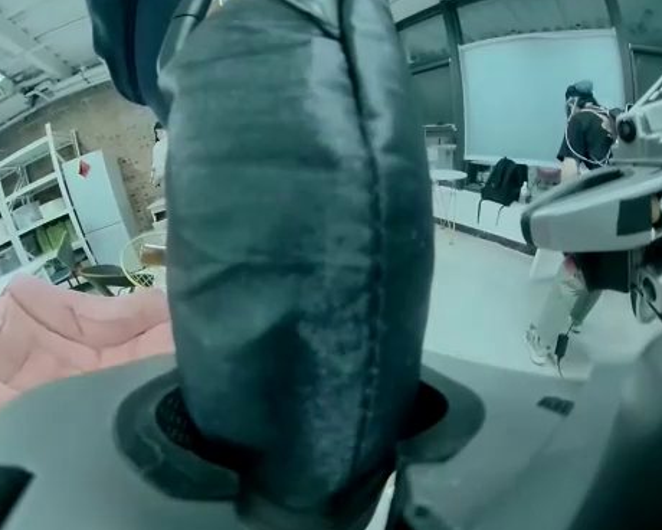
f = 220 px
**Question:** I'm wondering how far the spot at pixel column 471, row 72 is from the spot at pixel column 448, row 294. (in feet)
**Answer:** roughly 7.3 ft

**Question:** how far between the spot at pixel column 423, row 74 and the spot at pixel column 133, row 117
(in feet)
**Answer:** roughly 11.7 ft

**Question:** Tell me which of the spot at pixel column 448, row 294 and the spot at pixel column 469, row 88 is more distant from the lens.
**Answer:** the spot at pixel column 469, row 88

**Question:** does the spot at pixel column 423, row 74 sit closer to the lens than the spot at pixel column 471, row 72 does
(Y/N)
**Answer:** N

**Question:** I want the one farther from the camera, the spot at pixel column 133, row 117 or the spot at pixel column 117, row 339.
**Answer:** the spot at pixel column 133, row 117

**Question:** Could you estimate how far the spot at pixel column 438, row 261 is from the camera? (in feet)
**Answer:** roughly 5.8 ft

